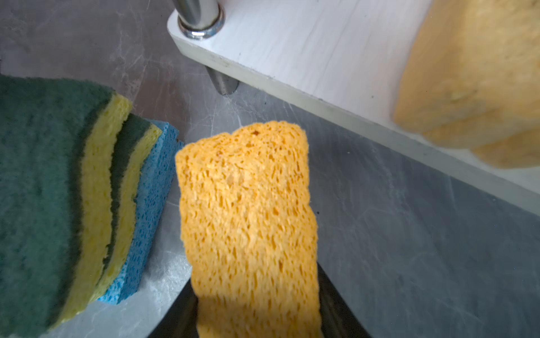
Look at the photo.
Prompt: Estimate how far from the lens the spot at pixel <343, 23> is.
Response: approximately 11.5 centimeters

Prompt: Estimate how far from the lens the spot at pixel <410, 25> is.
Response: approximately 11.2 centimeters

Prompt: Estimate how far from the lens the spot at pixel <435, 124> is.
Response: approximately 8.6 centimeters

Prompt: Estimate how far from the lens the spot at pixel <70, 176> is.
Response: approximately 9.0 centimeters

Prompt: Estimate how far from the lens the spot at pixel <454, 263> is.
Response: approximately 14.2 centimeters

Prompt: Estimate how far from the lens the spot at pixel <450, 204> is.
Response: approximately 15.0 centimeters

